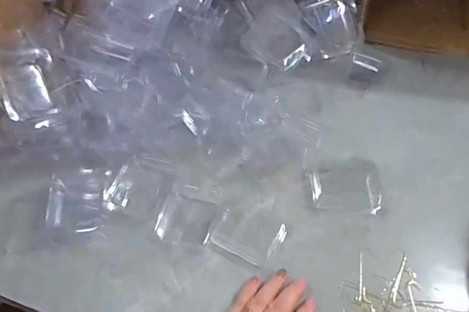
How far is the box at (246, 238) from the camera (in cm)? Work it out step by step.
Endpoints: (214, 220), (277, 249)
True size ≈ 7.8 cm
Size in pixels = √((277 - 214)² + (249 - 220)²) = 69 px
Focal length ≈ 390 px
Depth = focal length · true size / size in pixels = 390 · 7.8 / 69 = 44.1 cm
